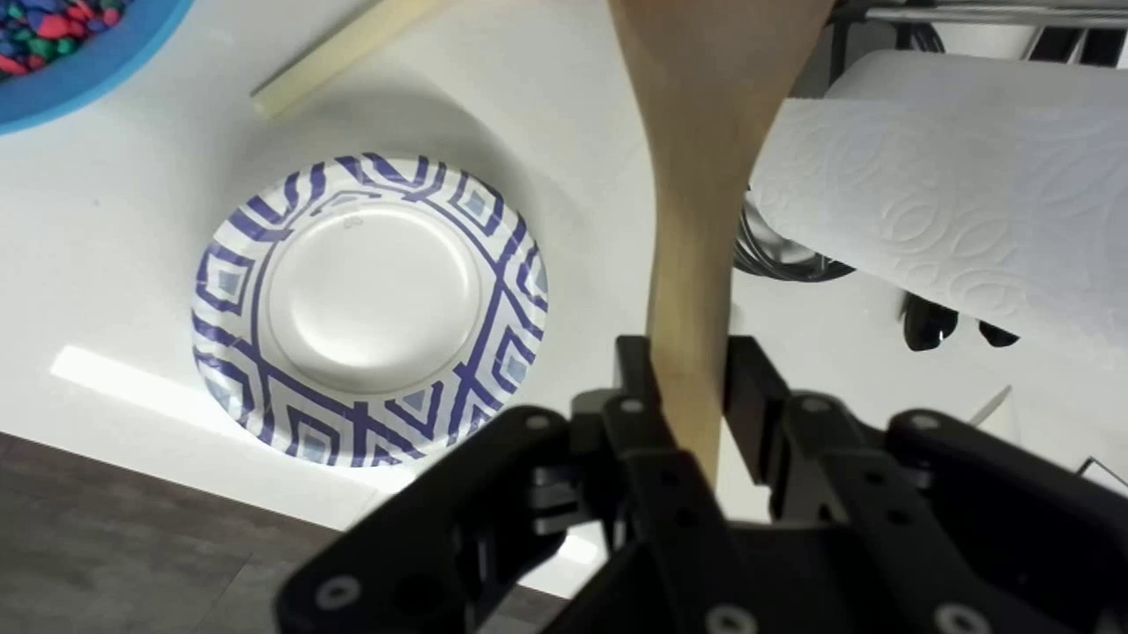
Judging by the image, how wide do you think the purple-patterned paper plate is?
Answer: Roughly 14.9cm
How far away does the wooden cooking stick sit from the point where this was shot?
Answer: Roughly 16.0cm
